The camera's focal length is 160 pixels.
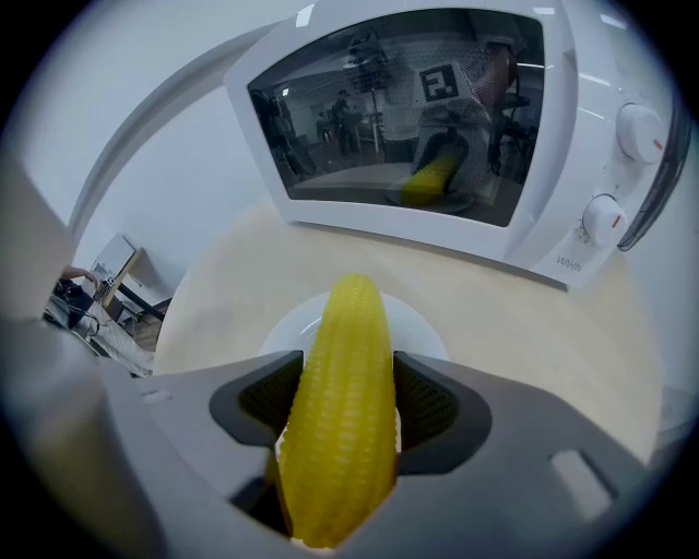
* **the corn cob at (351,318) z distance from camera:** 109 millimetres
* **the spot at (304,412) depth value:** 71 millimetres
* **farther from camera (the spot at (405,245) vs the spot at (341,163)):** the spot at (405,245)
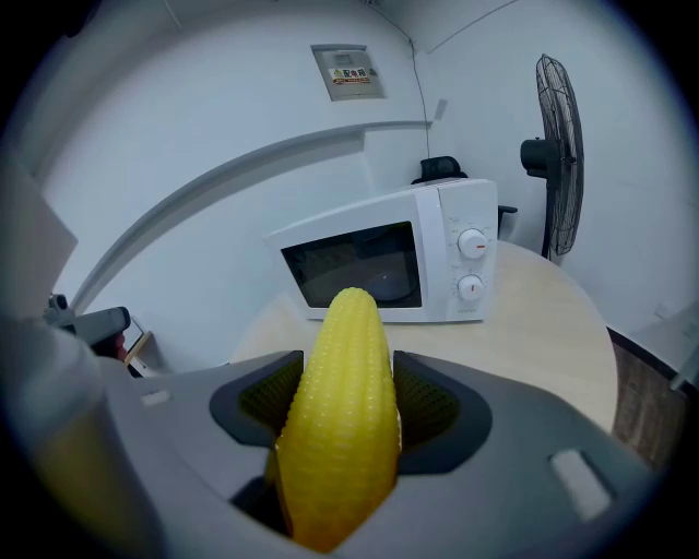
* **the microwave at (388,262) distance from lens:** 275 millimetres
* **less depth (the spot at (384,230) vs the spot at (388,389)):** the spot at (388,389)
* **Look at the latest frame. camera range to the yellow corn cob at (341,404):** 59 millimetres
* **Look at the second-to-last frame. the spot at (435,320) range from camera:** 138 millimetres
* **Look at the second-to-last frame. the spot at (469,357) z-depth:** 110 millimetres
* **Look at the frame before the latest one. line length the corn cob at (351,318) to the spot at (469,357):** 106 millimetres
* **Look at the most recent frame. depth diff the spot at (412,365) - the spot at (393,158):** -1044 millimetres
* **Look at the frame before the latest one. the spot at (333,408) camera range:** 70 millimetres
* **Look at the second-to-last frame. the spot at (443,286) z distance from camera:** 157 millimetres
